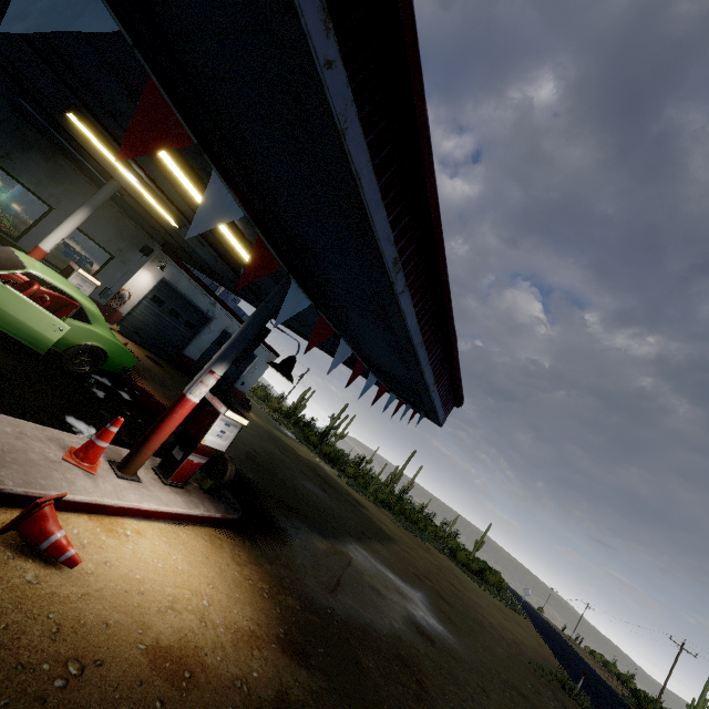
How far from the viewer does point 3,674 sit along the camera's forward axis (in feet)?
7.35

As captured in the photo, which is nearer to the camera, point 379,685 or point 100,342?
point 379,685

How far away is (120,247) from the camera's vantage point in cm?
1360

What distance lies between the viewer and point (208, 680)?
3172 mm

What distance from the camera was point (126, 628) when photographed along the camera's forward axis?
3.12 m

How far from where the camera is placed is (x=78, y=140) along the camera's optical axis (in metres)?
8.48

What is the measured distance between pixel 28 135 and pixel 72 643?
13.9 meters

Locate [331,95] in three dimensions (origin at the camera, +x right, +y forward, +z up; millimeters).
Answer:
(-136, 2117, 1545)

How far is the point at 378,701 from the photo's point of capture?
4730 mm

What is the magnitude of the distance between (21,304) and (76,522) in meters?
4.61

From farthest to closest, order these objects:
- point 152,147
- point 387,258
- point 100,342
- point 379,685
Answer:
point 100,342 > point 379,685 > point 387,258 > point 152,147

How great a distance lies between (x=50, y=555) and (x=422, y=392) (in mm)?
5189

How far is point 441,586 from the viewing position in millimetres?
17234

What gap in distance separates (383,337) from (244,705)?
4.83 metres

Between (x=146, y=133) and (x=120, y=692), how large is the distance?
3.73 meters

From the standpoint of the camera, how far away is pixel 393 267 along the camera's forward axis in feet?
11.4

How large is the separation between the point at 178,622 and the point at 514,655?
54.9 ft

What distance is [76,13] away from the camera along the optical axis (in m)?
1.43

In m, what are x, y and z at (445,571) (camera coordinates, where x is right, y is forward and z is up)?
(6.36, 24.69, -15.08)

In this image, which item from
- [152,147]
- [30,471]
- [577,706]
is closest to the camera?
[152,147]

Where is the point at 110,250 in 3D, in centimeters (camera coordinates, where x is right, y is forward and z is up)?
(-924, 1341, 392)

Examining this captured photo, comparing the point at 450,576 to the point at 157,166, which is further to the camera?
the point at 450,576

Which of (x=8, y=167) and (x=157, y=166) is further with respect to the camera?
(x=8, y=167)
